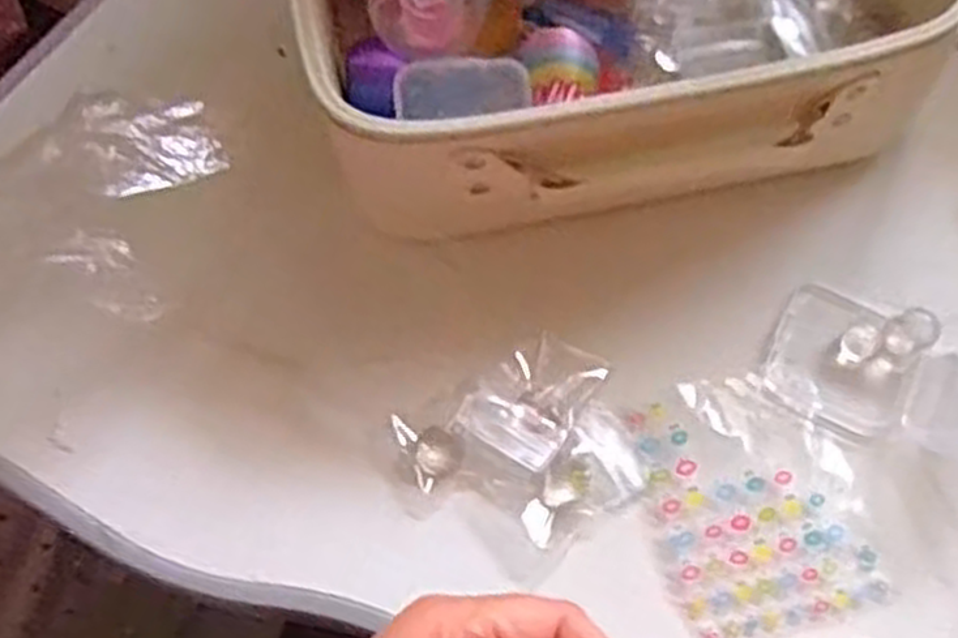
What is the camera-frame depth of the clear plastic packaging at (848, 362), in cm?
39.8
